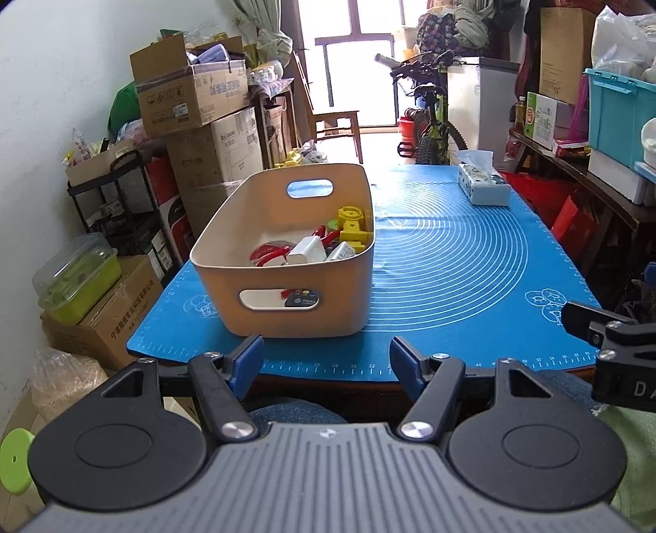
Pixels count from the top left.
camera range gap the surface at 389,122 over the surface at 124,286: 224.7 cm
camera range gap the surface at 86,371 over the surface at 263,218: 12.3 cm
camera range gap the surface at 149,207 over the surface at 465,282: 71.7 cm
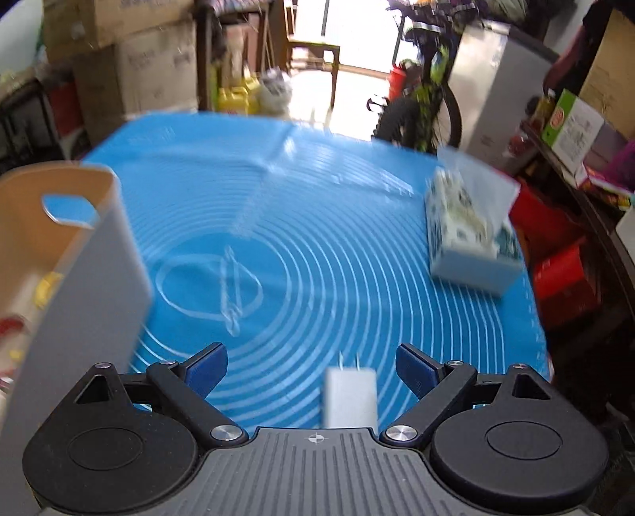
camera range gap the surface at 260,209 over the surface at 133,395: 23.1 cm
camera range gap the surface at 249,102 over the surface at 455,328: 98.8 cm
camera range gap the surface at 302,373 over the surface at 237,500: 16.9 cm
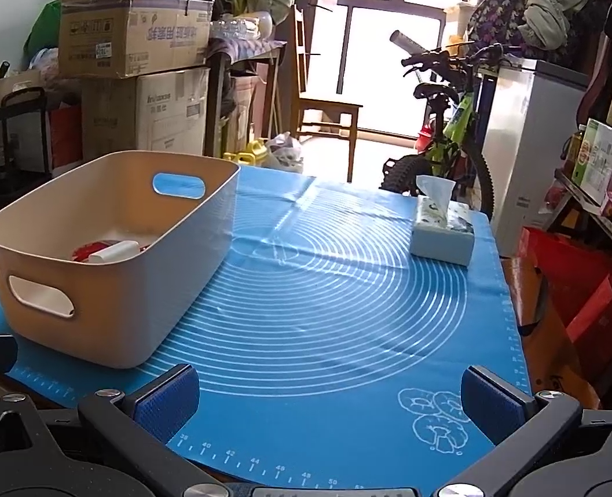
camera range gap the surface at 568,305 over the surface at 278,312: 56.7 cm
camera range gap the surface at 483,18 over the surface at 279,349: 152.7 cm
camera range gap the surface at 325,168 over the surface at 107,445: 238.4 cm
